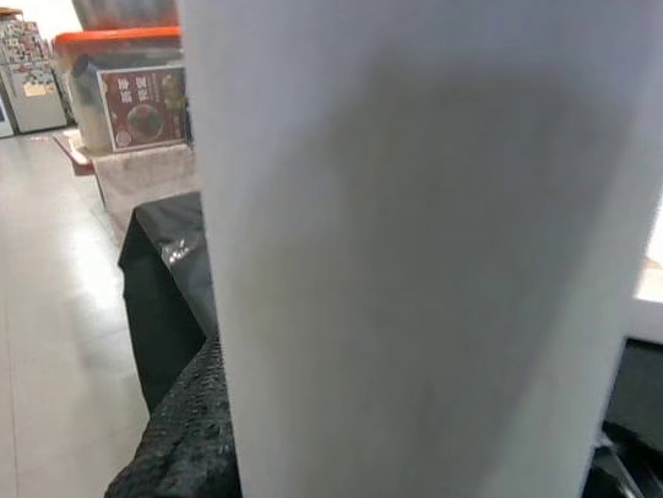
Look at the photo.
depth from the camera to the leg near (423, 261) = 1.8 in
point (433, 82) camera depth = 1.7 in
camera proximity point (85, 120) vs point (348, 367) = Point (348, 367)
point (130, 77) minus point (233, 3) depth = 44.5 in
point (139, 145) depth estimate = 48.4 in
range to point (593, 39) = 1.6 in
